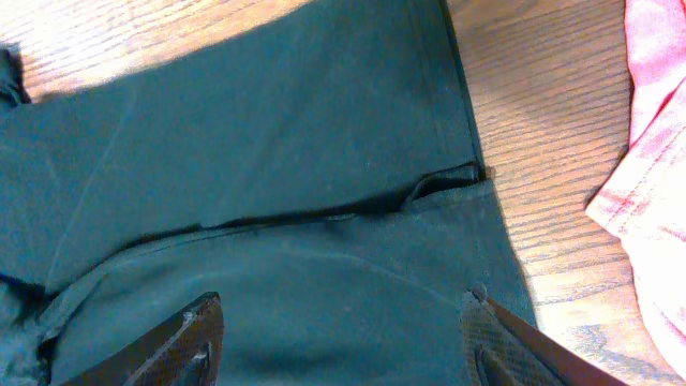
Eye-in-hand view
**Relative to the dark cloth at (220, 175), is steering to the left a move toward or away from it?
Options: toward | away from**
toward

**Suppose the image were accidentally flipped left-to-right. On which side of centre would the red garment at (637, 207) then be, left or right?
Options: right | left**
left

